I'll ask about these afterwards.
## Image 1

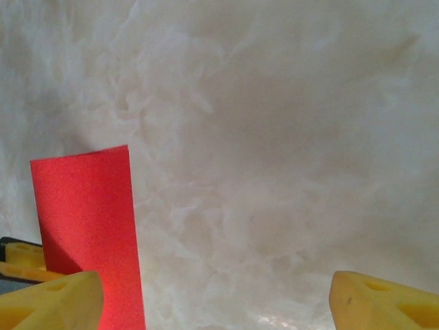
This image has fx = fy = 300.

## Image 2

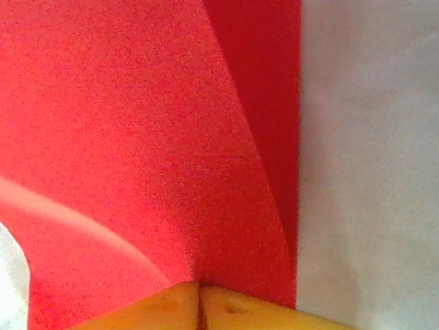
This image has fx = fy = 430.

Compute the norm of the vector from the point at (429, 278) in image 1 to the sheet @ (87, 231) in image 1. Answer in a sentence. The distance from the point at (429, 278) in image 1 to the sheet @ (87, 231) in image 1 is 19.9 centimeters.
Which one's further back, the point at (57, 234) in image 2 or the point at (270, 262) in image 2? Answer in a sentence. Comparing the point at (57, 234) in image 2 with the point at (270, 262) in image 2, the object at greater depth is the point at (57, 234) in image 2.
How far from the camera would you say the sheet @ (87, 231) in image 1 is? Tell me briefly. The depth of the sheet @ (87, 231) in image 1 is 21.2 centimeters.
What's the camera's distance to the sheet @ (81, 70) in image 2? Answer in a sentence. The distance from the camera to the sheet @ (81, 70) in image 2 is 7.9 centimeters.
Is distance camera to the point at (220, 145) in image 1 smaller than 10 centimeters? no
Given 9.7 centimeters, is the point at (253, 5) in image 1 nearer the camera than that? no
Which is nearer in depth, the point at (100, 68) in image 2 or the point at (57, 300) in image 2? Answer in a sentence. In the comparison between the point at (100, 68) in image 2 and the point at (57, 300) in image 2, the closer to the camera is the point at (100, 68) in image 2.
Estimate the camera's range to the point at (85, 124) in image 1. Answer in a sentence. The estimated depth of the point at (85, 124) in image 1 from the camera is 22.7 centimeters.
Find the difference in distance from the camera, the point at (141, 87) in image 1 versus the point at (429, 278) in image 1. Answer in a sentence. The depth gap between the point at (429, 278) in image 1 and the farther point at (141, 87) in image 1 is 8.6 centimeters.
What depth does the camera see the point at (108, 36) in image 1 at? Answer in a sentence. The point at (108, 36) in image 1 has a depth from the camera of 20.3 centimeters.
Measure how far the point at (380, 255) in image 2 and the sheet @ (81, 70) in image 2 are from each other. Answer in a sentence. The vector from the point at (380, 255) in image 2 to the sheet @ (81, 70) in image 2 has a length of 6.0 centimeters.
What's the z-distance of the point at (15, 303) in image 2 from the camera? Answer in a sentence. The camera depth at the point at (15, 303) in image 2 is 18.0 centimeters.
